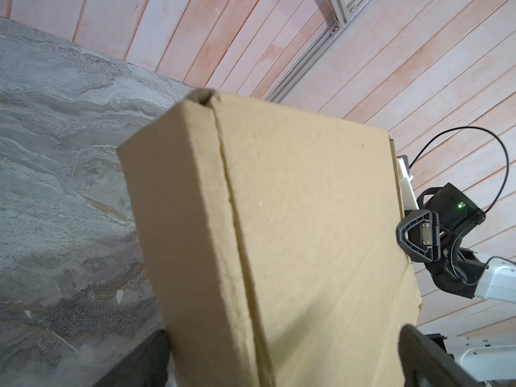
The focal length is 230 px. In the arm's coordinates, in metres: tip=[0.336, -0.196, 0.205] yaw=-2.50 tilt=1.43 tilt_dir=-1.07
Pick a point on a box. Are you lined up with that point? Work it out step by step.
Box: at (299, 244)
Spot straight below the gripper: (281, 341)
Gap right in the picture ≈ -0.011 m (measured in the arm's xy plane; from this camera angle, the point appears right of the landing spot)
Gap up in the picture ≈ 0.025 m
Picture right, in the arm's axes = (cos(yaw), sin(yaw)) = (cos(-2.50), sin(-2.50)) = (-0.801, -0.598)
Picture up, in the arm's axes = (-sin(yaw), cos(yaw)) = (0.598, -0.801)
Move = gap right × picture right + gap up × picture up = -0.011 × (-0.801, -0.598) + 0.025 × (0.598, -0.801) = (0.024, -0.013) m
New position = tip + move = (0.336, -0.196) + (0.024, -0.013) = (0.360, -0.209) m
Length of the move = √(0.024² + (-0.013)²) = 0.027 m
Lined up (within 0.02 m)? 0.027 ≥ 0.02, so no
